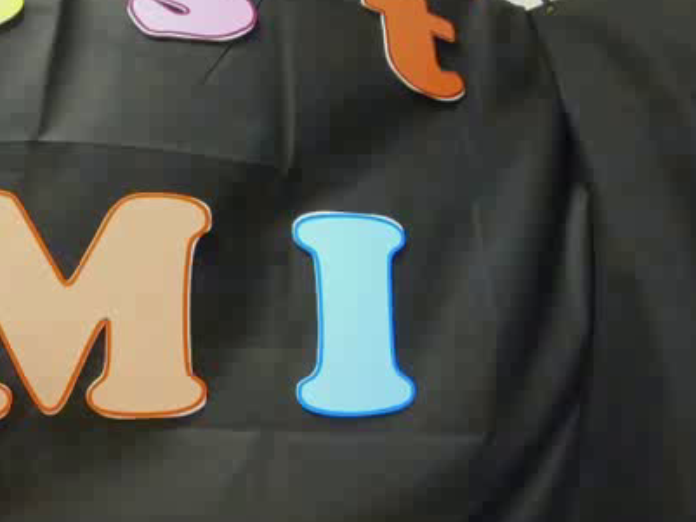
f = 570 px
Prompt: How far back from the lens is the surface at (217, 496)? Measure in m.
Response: 0.646

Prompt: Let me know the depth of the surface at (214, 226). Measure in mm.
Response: 733

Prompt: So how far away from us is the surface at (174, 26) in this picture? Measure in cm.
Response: 81.6

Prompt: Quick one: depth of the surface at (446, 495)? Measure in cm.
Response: 78.7

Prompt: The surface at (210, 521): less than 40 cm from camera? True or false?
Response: false

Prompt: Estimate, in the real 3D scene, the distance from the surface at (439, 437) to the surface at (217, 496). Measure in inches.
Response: 13.6

